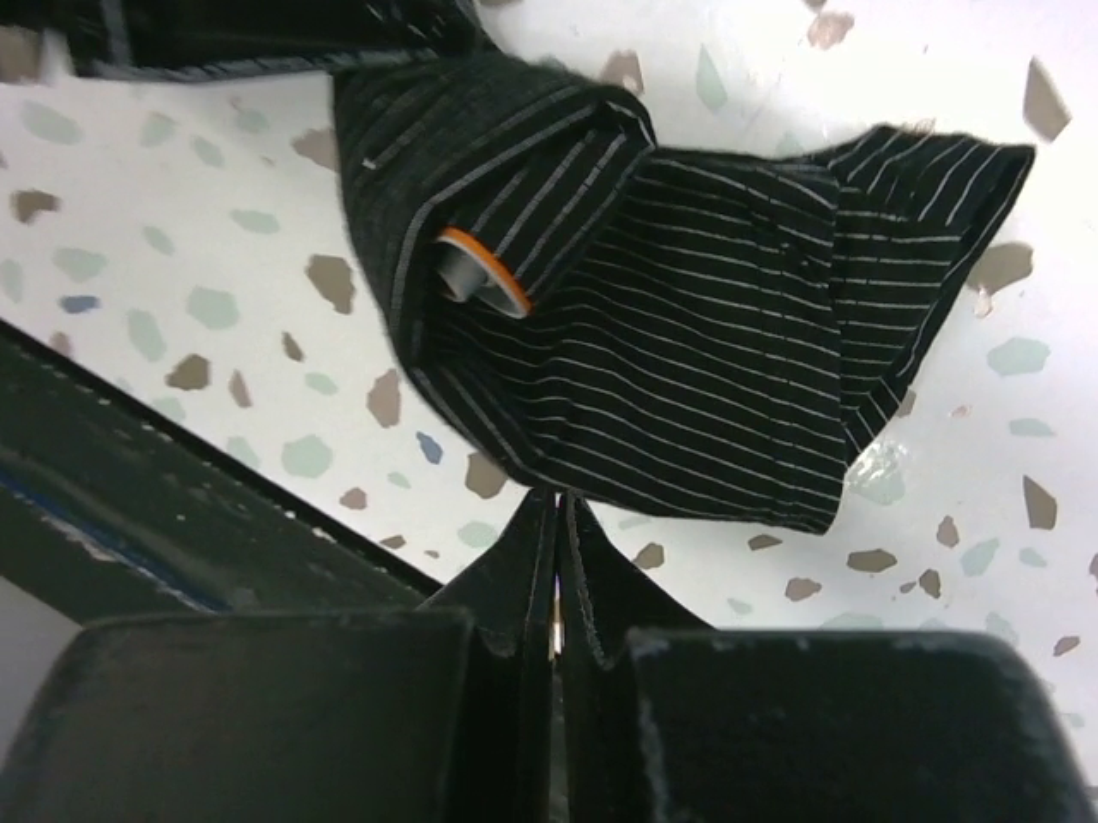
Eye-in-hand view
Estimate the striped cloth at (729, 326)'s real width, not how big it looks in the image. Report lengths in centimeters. Side to side, the width of the striped cloth at (729, 326) is about 9.0 centimeters.
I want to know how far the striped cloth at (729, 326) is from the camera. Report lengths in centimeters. From the viewpoint of this photo, the striped cloth at (729, 326) is 17.1 centimeters away.
